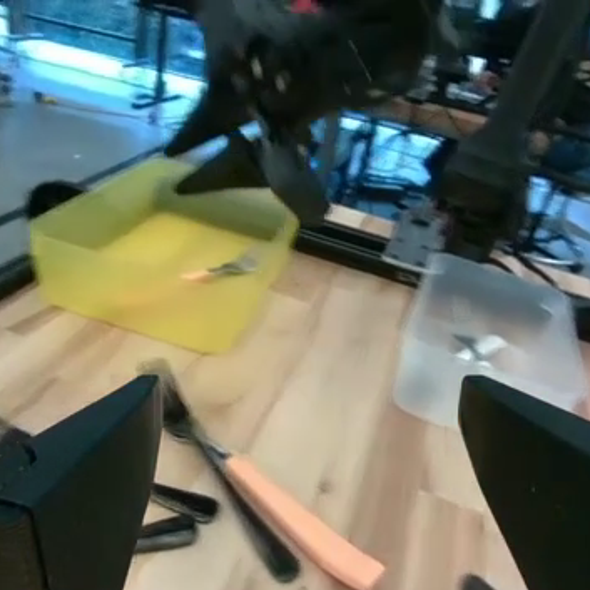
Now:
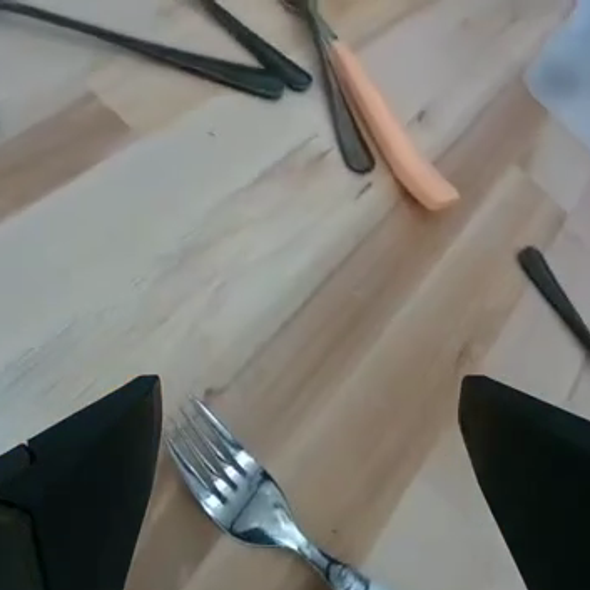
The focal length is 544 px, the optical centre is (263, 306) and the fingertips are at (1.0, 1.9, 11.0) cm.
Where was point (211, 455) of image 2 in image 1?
out of view
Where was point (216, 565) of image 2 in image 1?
out of view
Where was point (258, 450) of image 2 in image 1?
out of view
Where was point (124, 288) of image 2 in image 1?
out of view
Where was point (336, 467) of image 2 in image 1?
out of view
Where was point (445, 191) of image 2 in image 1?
[371, 569]
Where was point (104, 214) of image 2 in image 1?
out of view
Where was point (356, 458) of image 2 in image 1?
out of view
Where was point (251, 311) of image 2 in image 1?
out of view
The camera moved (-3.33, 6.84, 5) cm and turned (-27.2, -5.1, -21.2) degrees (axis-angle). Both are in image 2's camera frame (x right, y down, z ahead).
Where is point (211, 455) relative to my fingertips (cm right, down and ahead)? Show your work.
In image 1: out of view, so can't triangulate
Depth by eye ≈ 18.1 cm
Right of the camera = (x − centre x) × depth ÷ focal length = (211 − 263) × 18.1 ÷ 544 = -1.7 cm
Down from the camera = (y − centre y) × depth ÷ focal length = (455 − 306) × 18.1 ÷ 544 = 5.0 cm
Offset = (right, down, depth) − fingertips = (-1.7, 5.0, 18.1) − (1.0, 1.9, 11.0) = (-2.7, 3.1, 7.1) cm
Between the fingers? no
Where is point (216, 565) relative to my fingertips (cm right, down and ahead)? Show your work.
In image 1: out of view, so can't triangulate
Depth by eye ≈ 16.8 cm
Right of the camera = (x − centre x) × depth ÷ focal length = (216 − 263) × 16.8 ÷ 544 = -1.5 cm
Down from the camera = (y − centre y) × depth ÷ focal length = (565 − 306) × 16.8 ÷ 544 = 8.0 cm
Offset = (right, down, depth) − fingertips = (-1.5, 8.0, 16.8) − (1.0, 1.9, 11.0) = (-2.5, 6.1, 5.8) cm
Between the fingers? no
